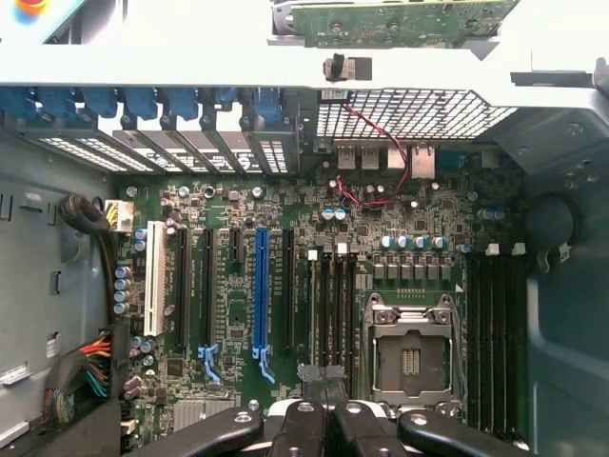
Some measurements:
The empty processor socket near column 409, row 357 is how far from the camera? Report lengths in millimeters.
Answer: 287 millimeters.
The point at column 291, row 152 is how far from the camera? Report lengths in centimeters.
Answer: 22.8 centimeters.
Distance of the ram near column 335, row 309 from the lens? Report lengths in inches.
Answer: 11.4 inches.
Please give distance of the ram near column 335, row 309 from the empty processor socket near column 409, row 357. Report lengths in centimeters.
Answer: 6.8 centimeters.
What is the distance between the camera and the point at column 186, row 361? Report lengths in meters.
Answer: 0.290 meters.
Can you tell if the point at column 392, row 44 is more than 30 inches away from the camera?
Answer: No.
